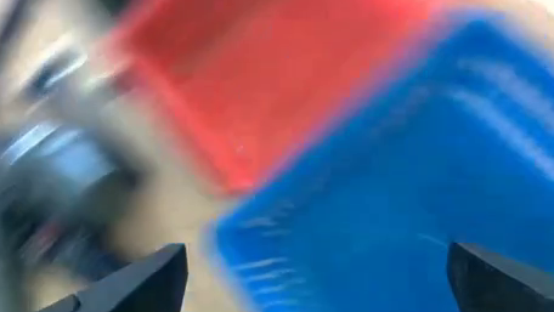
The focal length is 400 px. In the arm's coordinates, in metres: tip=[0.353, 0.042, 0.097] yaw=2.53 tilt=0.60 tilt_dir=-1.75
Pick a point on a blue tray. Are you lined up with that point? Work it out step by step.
Blue tray: at (436, 211)
Spot straight below the gripper: (366, 268)
Error right in the image ≈ 0.037 m
Error up in the image ≈ 0.029 m
Image right, in the arm's axes = (cos(yaw), sin(yaw)) = (cos(2.53), sin(2.53)) = (-0.819, 0.574)
Image up, in the arm's axes = (-sin(yaw), cos(yaw)) = (-0.574, -0.819)
Move = error right × image right + error up × image up = 0.037 × (-0.819, 0.574) + 0.029 × (-0.574, -0.819) = (-0.047, -0.003) m
Target = tip + move = (0.353, 0.042) + (-0.047, -0.003) = (0.306, 0.039) m
Distance to move = √((-0.047)² + (-0.003)²) = 0.047 m
Lined up (within 0.02 m)? 0.047 ≥ 0.02, so no
